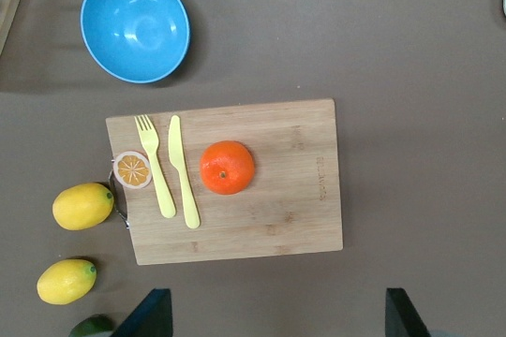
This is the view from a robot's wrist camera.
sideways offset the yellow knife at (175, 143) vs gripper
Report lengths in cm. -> Left by 17.6 cm.
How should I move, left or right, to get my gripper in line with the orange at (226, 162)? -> Left.
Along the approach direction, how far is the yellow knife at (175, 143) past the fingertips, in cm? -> 37.0 cm.
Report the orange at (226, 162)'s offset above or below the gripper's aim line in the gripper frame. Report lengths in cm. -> Up by 3.0 cm.
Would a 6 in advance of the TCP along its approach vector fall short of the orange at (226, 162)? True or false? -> True.
